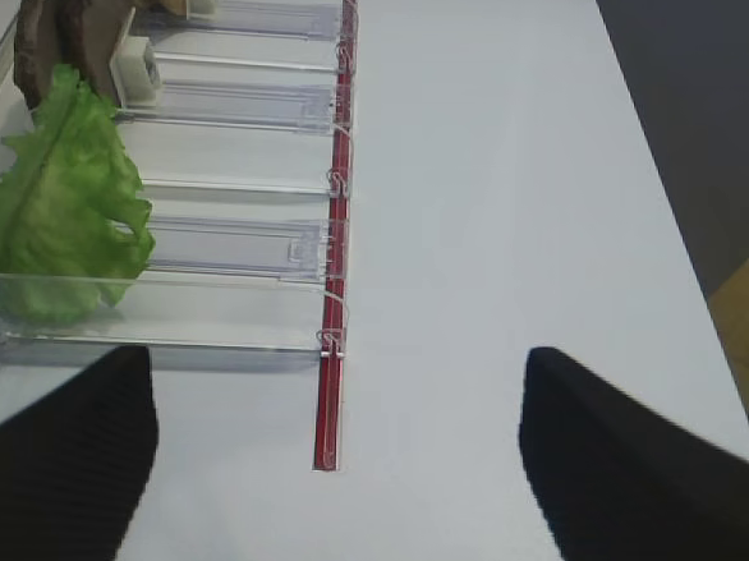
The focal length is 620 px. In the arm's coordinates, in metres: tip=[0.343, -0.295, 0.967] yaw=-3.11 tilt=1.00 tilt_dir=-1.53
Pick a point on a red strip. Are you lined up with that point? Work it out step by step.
Red strip: pixel (336, 293)
Where the gripper would land if lowered vertically: (343, 547)
Offset right in the image: about -0.004 m
Offset up in the image: about 0.125 m
Image right, in the arm's axes = (cos(yaw), sin(yaw)) = (cos(-3.11), sin(-3.11)) = (-1.000, -0.032)
Image up, in the arm's axes = (-sin(yaw), cos(yaw)) = (0.032, -1.000)
Move = offset right * image right + offset up * image up = -0.004 * (-1.000, -0.032) + 0.125 * (0.032, -1.000) = (0.008, -0.125) m
Target = tip + move = (0.343, -0.295) + (0.008, -0.125) = (0.351, -0.420) m
Distance to move = sqrt(0.008^2 + (-0.125)^2) = 0.125 m
Lined up (within 0.02 m)? 0.125 >= 0.02, so no
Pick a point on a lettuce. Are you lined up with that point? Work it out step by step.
Lettuce: pixel (54, 206)
Where the gripper would land if lowered vertically: (343, 547)
Offset right in the image: about -0.132 m
Offset up in the image: about 0.132 m
Image right, in the arm's axes = (cos(yaw), sin(yaw)) = (cos(-3.11), sin(-3.11)) = (-1.000, -0.032)
Image up, in the arm's axes = (-sin(yaw), cos(yaw)) = (0.032, -1.000)
Move = offset right * image right + offset up * image up = -0.132 * (-1.000, -0.032) + 0.132 * (0.032, -1.000) = (0.136, -0.128) m
Target = tip + move = (0.343, -0.295) + (0.136, -0.128) = (0.479, -0.423) m
Distance to move = sqrt(0.136^2 + (-0.128)^2) = 0.187 m
Lined up (within 0.02 m)? 0.187 >= 0.02, so no
